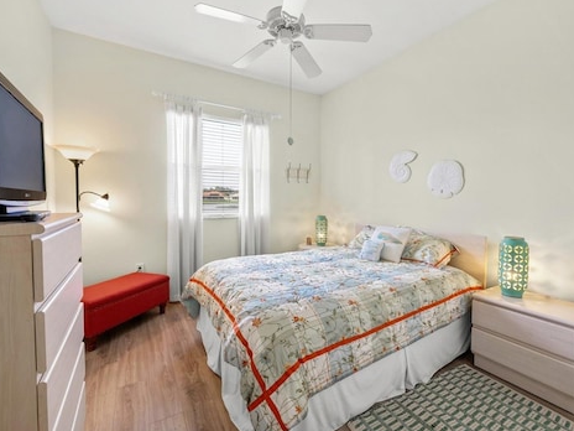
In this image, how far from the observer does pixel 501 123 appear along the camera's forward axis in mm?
2341

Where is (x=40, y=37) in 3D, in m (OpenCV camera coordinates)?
(-2.12, -1.54, 2.53)

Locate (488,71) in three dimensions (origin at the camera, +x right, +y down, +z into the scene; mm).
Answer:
(1838, -1312, 2413)

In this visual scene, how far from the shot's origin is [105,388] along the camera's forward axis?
79.5 inches

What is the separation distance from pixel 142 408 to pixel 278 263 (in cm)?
140

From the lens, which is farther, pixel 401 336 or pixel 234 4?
pixel 234 4

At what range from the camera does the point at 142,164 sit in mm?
3365

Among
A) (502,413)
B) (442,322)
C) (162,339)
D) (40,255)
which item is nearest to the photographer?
(40,255)

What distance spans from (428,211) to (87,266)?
3.70 m

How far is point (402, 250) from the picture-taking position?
9.06ft

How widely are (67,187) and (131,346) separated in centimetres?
173

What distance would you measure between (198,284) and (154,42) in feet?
8.64

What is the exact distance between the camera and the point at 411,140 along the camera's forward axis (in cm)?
314

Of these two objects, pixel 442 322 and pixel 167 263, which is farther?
pixel 167 263

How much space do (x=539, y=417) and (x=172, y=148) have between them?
157 inches

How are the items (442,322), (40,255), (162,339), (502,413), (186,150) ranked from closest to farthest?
(40,255) < (502,413) < (442,322) < (162,339) < (186,150)

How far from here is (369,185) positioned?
12.2ft

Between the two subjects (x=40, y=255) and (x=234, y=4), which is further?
(x=234, y=4)

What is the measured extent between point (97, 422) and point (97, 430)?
6 cm

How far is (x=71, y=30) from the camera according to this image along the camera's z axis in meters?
2.94

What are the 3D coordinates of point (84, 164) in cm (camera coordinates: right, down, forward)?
(-211, -55, 308)

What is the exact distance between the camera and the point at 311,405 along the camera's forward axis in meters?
1.53

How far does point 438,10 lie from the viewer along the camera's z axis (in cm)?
244
